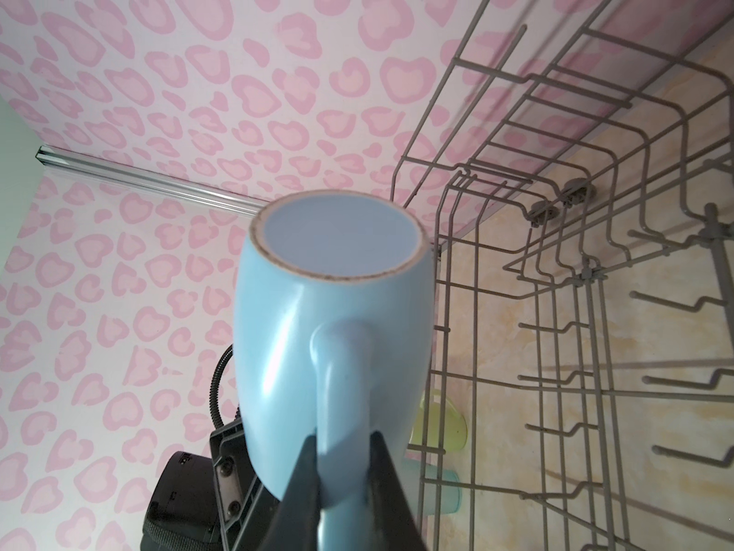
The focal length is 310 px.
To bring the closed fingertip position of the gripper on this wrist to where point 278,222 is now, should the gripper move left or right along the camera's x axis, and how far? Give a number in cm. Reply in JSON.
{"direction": "left", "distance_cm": 2.2}

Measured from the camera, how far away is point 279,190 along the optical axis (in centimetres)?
69.0

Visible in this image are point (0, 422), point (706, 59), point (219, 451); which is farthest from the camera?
point (0, 422)

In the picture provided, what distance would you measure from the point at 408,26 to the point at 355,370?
1.336ft

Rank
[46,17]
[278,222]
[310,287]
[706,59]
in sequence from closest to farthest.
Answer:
[310,287], [278,222], [706,59], [46,17]

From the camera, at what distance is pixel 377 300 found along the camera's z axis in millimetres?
83

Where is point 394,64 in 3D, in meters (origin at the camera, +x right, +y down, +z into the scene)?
(0.033, -0.253, 0.403)

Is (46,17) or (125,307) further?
(125,307)

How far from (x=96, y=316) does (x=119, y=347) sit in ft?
0.27

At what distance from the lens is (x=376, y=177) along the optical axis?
1.992 ft

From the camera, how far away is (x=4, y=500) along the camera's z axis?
0.49 meters

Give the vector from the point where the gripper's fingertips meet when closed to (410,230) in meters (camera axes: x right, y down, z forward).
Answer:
(0.023, -0.065, 0.011)

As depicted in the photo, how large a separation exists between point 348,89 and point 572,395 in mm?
463

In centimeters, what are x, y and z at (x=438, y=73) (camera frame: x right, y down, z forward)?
(8.9, -24.2, 40.7)

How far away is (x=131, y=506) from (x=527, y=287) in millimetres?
783

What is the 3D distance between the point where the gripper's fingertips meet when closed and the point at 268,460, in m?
0.03

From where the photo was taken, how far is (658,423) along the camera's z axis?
11.48 inches

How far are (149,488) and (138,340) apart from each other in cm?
26.8

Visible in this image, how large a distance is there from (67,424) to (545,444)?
2.670 feet

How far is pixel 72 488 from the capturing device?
1.708 feet

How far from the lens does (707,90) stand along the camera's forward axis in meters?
0.31

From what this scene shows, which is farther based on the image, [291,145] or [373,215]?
[291,145]

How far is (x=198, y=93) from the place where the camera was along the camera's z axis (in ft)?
1.56

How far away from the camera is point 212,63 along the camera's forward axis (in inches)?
16.80

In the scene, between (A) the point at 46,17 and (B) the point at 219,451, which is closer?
(B) the point at 219,451

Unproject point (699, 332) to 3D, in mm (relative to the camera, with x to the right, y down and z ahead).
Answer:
(272, 44, 278)

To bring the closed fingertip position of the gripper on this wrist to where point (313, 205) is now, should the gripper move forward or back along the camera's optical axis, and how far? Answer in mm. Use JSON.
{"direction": "forward", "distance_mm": 22}
